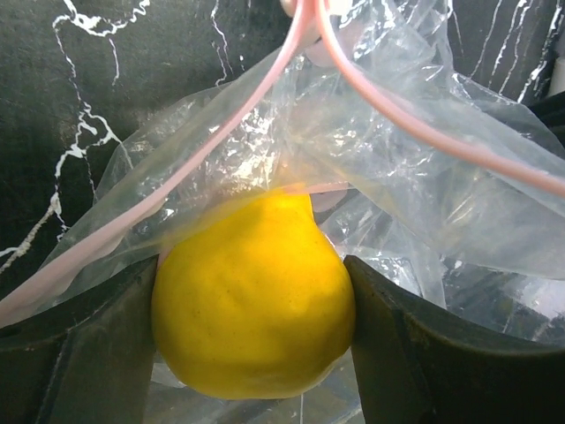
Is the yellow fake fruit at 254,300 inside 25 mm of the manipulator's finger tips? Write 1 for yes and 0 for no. 0
